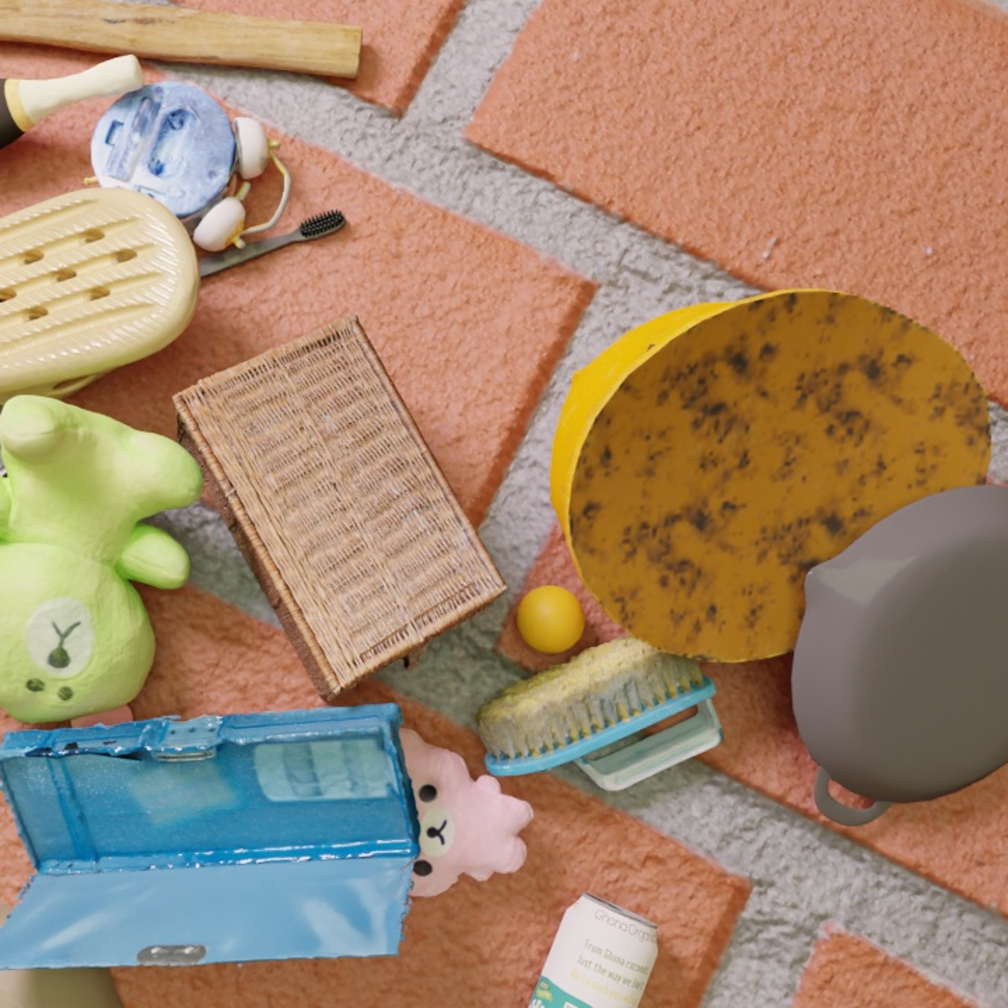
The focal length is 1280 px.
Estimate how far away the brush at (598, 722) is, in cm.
74.7
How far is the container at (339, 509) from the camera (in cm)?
73.5
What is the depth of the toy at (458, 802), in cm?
73.5
